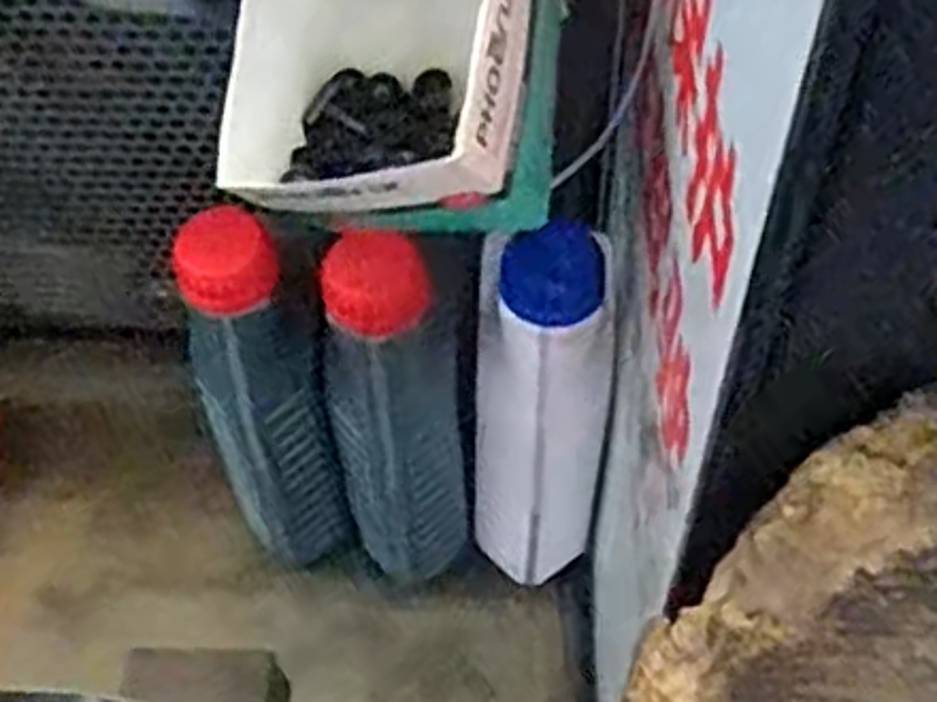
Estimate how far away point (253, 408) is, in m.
0.626
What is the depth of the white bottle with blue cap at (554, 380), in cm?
63.9
